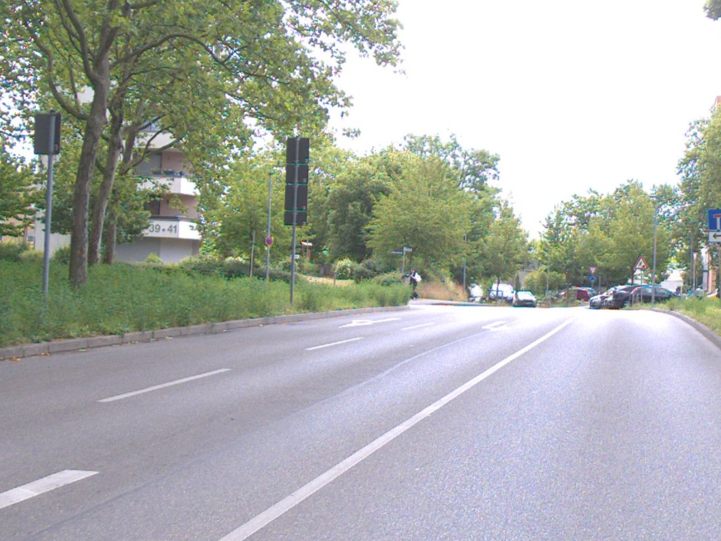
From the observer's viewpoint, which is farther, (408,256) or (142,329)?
(408,256)

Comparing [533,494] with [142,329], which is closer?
[533,494]

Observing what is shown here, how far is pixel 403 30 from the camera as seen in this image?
23428 mm

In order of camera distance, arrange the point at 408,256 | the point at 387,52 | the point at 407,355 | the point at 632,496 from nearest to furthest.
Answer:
the point at 632,496, the point at 407,355, the point at 387,52, the point at 408,256

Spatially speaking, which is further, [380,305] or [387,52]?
[380,305]

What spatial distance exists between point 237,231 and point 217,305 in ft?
128

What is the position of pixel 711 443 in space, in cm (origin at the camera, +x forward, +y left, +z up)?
(863, -281, -132)

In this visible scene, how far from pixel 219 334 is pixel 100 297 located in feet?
7.39

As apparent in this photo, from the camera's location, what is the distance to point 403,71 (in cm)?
2446

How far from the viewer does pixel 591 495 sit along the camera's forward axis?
6.88 meters

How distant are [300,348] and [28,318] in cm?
382

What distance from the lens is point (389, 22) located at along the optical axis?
23.5 m

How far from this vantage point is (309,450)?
8351 millimetres

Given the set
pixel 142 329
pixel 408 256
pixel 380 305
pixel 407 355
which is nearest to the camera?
pixel 407 355

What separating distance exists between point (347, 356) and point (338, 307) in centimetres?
1292

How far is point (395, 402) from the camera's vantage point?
35.3 ft

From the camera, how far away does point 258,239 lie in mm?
58805

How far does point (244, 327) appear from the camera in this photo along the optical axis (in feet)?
71.6

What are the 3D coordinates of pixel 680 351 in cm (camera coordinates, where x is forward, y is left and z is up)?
(1731, -512, -124)

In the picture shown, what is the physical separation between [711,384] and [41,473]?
7.95 m

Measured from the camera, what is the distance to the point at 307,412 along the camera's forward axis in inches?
404

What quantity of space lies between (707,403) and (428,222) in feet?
176

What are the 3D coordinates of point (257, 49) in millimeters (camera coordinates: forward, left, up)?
(20442, 1885, 3879)
